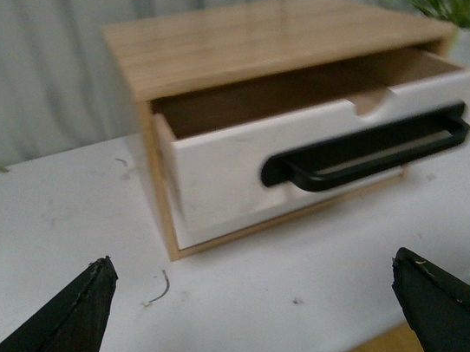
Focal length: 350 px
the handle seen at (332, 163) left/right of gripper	right
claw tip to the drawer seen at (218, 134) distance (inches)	5
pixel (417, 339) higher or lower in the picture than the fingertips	lower
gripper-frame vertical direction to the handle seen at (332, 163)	down
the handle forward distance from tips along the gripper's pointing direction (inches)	6
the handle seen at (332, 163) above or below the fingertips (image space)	above
